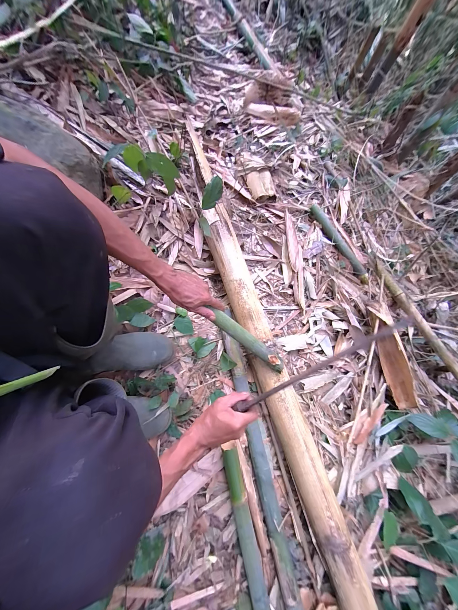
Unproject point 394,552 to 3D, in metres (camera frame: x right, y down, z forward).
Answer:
(0.401, 0.602, 0.510)

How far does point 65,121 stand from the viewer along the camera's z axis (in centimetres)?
67.0

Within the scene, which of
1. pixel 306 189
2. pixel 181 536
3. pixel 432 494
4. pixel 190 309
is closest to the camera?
pixel 190 309

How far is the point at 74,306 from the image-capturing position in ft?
0.921

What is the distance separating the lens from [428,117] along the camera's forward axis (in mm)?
1185

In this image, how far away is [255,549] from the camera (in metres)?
0.485

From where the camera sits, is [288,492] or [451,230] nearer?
[288,492]

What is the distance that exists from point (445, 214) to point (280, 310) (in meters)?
1.775

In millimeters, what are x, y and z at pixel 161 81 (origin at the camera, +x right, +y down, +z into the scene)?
(-321, -1075, 1049)

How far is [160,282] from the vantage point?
40.5 cm

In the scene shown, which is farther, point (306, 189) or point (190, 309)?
point (306, 189)

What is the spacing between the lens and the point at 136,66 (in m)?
0.950

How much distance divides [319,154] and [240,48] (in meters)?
1.089

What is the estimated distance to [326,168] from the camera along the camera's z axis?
103.0cm

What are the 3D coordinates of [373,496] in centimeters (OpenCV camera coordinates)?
(37.6, 49.7, 54.8)

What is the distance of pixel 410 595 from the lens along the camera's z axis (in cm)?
47.5

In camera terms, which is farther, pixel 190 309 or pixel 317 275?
pixel 317 275

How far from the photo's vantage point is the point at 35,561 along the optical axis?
133 millimetres

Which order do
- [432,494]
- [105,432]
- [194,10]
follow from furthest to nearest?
[194,10]
[432,494]
[105,432]

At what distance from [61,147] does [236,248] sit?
0.504 metres

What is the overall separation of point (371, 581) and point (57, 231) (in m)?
0.941

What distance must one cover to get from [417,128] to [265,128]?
3.084 ft

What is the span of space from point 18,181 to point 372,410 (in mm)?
849
